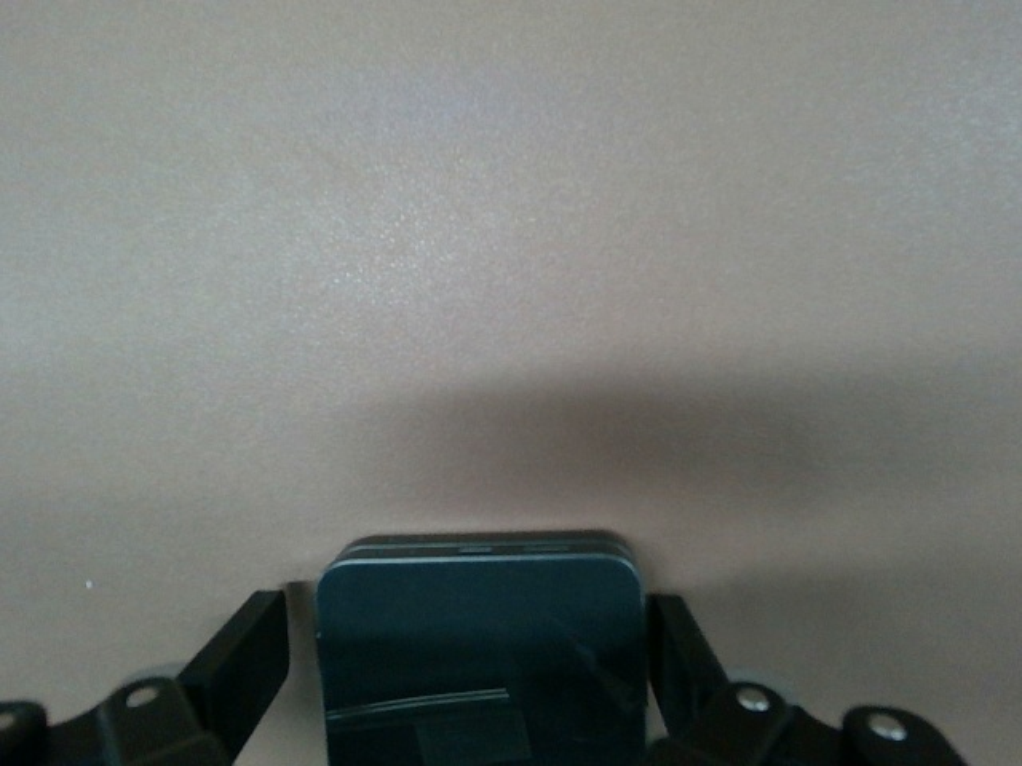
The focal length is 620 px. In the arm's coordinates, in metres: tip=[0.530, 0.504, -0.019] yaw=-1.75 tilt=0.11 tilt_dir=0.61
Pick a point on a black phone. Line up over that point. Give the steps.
Black phone: pixel (481, 653)
Spot straight below the gripper: (474, 610)
Error right in the picture ≈ 0.006 m
Error up in the picture ≈ 0.002 m
Picture right, in the arm's axes = (cos(yaw), sin(yaw)) = (cos(-1.75), sin(-1.75)) = (-0.178, -0.984)
Picture up, in the arm's axes = (-sin(yaw), cos(yaw)) = (0.984, -0.178)
Move = error right · picture right + error up · picture up = 0.006 · (-0.178, -0.984) + 0.002 · (0.984, -0.178) = (0.001, -0.006) m
Target = tip + move = (0.530, 0.504) + (0.001, -0.006) = (0.531, 0.498) m
Distance to move = √(0.001² + (-0.006)²) = 0.006 m
Lined up already (within 0.02 m)? 0.006 < 0.02, so yes
